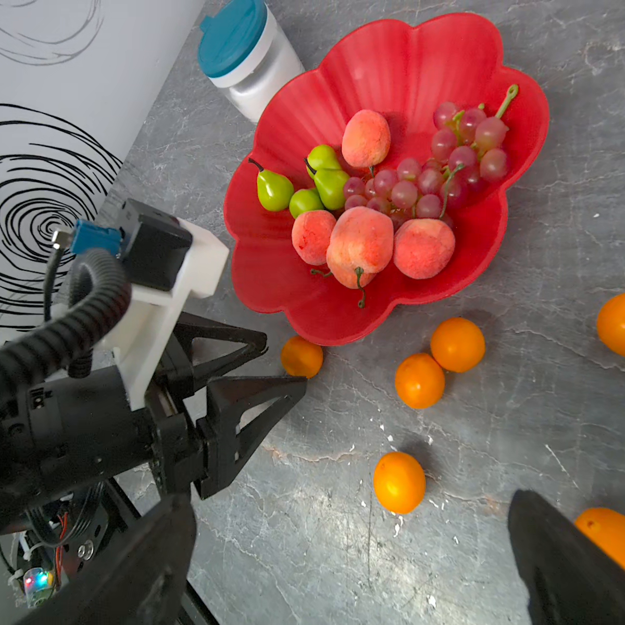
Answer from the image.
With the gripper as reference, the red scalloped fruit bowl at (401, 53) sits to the right.
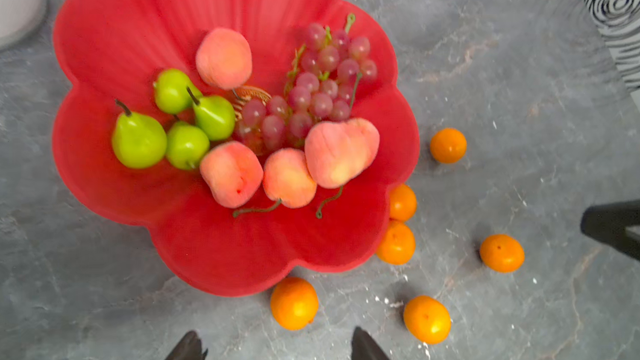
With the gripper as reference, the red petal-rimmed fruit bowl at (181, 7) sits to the left.
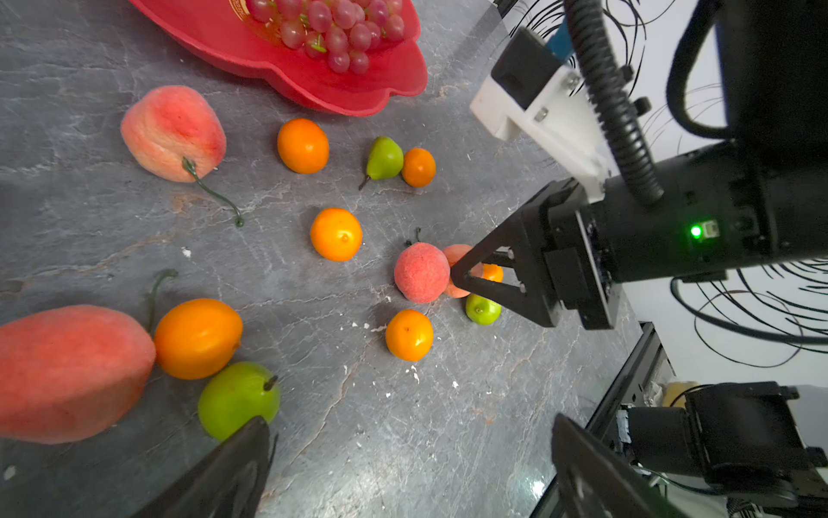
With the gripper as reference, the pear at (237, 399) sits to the left.
